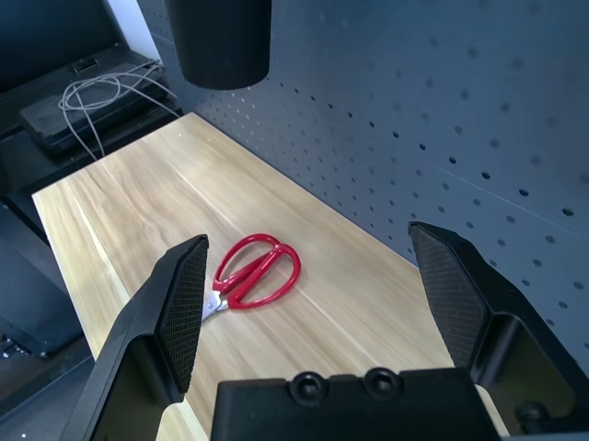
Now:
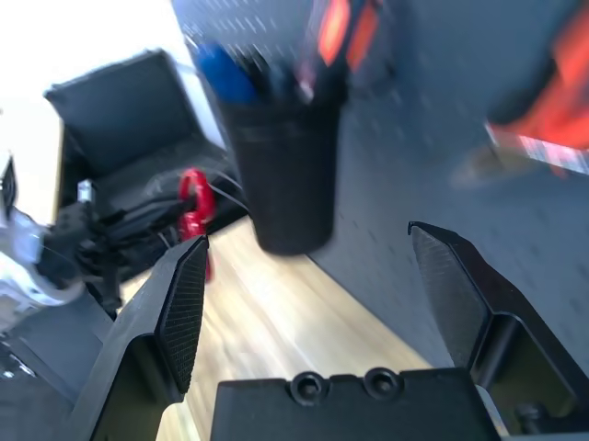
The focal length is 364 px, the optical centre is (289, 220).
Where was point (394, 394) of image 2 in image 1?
on the gripper
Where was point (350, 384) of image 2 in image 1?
on the gripper
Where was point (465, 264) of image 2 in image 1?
on the gripper
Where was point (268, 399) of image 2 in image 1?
on the gripper
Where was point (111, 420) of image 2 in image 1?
on the gripper
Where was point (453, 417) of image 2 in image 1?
on the gripper
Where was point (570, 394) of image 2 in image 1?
on the gripper
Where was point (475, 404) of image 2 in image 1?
on the gripper
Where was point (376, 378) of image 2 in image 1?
on the gripper
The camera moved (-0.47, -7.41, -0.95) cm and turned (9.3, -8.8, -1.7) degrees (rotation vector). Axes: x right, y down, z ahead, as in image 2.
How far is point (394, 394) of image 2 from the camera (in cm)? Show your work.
In image 1: it moves with the camera, so can't triangulate
Estimated depth ≈ 6.2 cm
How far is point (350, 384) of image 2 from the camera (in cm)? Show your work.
In image 1: it moves with the camera, so can't triangulate
Estimated depth ≈ 6.4 cm
